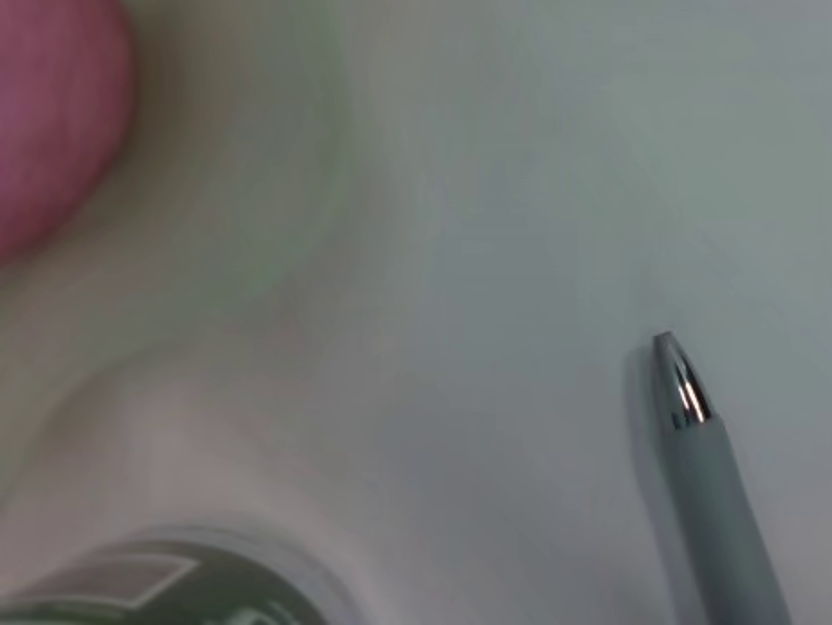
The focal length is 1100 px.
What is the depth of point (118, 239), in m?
0.181
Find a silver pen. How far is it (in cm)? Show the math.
Pixel: (740, 587)
Endpoints: (673, 496), (738, 474)
Apparent size = √((738 - 673)² + (496 - 474)²) = 69 px
Actual size ≈ 1.2 cm
Depth = focal length × actual size / apparent size = 1100 × 1.2 / 69 = 19.1 cm
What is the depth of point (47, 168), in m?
0.159
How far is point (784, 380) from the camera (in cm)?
19.6
